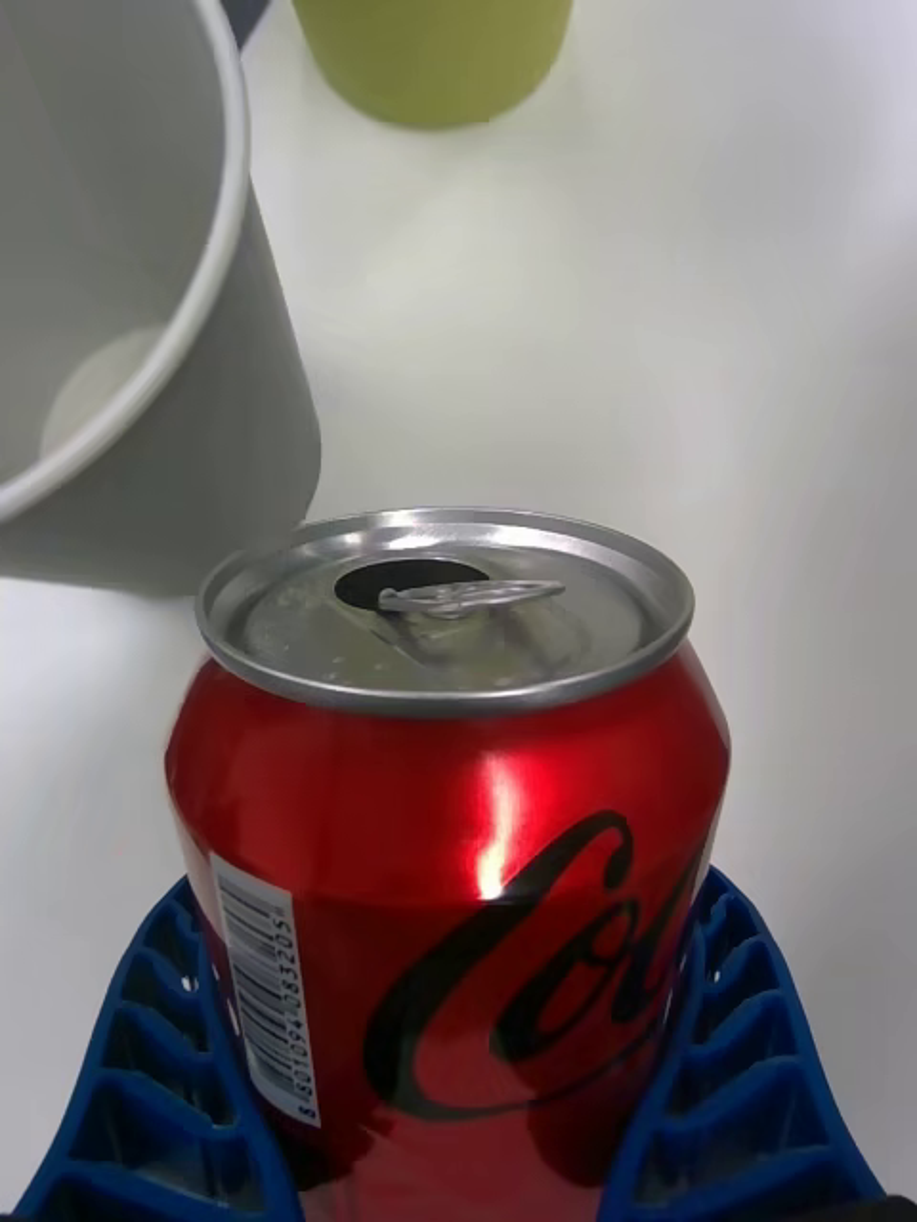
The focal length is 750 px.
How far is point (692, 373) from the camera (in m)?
0.414
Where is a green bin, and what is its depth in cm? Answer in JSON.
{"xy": [430, 52], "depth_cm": 38.0}
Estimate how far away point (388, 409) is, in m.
0.412
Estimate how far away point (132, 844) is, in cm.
37.7
